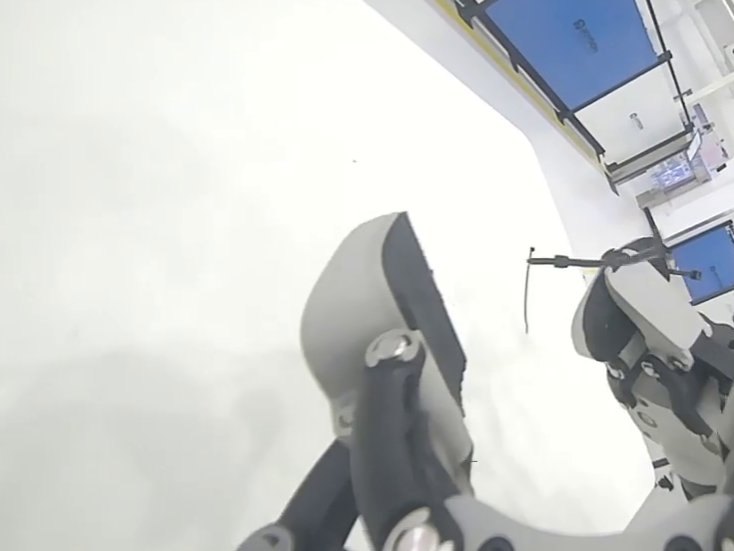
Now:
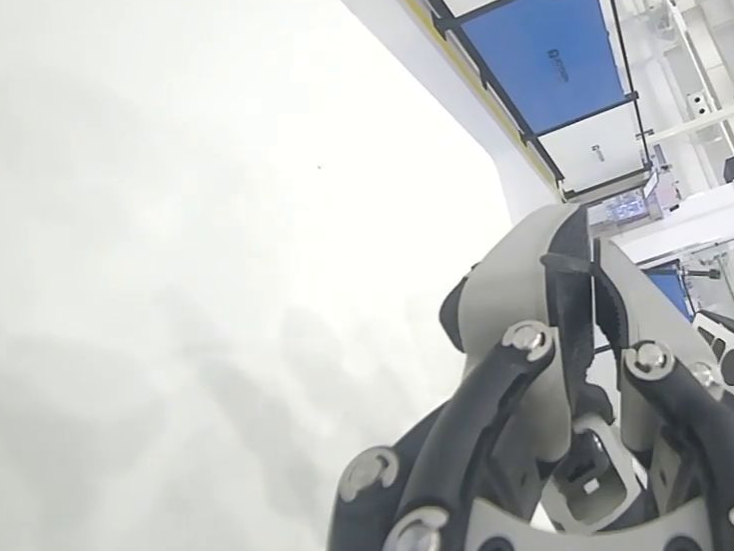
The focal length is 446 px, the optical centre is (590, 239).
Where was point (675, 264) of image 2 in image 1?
[728, 226]
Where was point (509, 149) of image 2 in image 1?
[547, 129]
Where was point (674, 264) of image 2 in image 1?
[727, 226]
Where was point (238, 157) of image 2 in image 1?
[275, 158]
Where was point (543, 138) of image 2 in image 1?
[580, 113]
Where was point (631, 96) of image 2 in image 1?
[664, 57]
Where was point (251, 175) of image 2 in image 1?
[289, 174]
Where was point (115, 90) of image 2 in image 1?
[149, 105]
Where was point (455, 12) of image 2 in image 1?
out of view
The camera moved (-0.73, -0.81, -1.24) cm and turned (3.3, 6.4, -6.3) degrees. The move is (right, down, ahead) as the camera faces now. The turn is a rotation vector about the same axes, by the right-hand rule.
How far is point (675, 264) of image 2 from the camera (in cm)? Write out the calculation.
Same point in image 1: (728, 226)
Lens distortion: small
Corrected for the turn = (728, 226) rotated by (-3.3, -6.4, 6.3) degrees = (674, 264)
Disparity in x = 674 - 675 = -1 px, too small to triangulate
Estimated depth ~ 422.3 cm
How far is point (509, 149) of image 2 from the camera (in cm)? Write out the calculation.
Same point in image 1: (547, 129)
Lens distortion: small
Corrected for the turn = (547, 129) rotated by (-3.3, -6.4, 6.3) degrees = (508, 148)
Disparity in x = 508 - 509 = -1 px, too small to triangulate
Estimated depth ~ 318.0 cm
